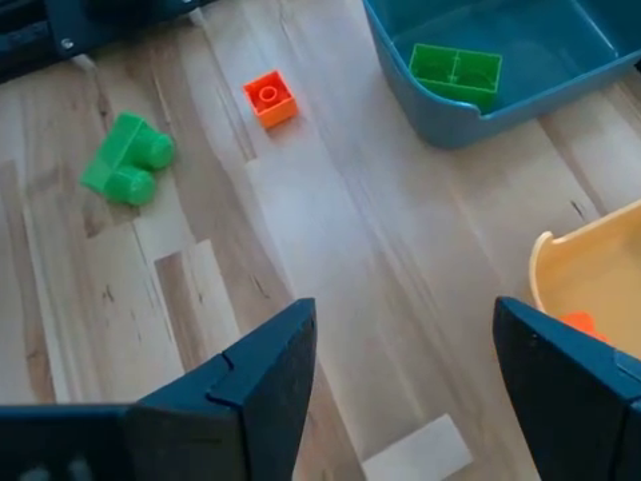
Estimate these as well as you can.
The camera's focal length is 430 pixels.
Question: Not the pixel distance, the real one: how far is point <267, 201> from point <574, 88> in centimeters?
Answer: 23.7

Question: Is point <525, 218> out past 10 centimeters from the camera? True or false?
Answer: True.

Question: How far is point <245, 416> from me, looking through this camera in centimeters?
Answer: 6.3

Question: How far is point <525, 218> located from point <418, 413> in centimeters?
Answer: 15.7

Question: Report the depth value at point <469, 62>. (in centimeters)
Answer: 29.8

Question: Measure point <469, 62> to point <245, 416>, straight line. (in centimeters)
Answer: 30.3

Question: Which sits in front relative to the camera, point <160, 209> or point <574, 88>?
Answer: point <574, 88>

